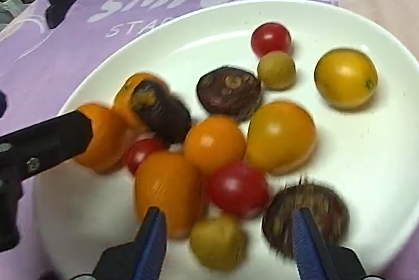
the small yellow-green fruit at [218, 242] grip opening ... 2.8 centimetres
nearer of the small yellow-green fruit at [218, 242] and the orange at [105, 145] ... the small yellow-green fruit
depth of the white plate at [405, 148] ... 18.2 centimetres
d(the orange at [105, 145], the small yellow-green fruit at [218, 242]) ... 10.3 centimetres
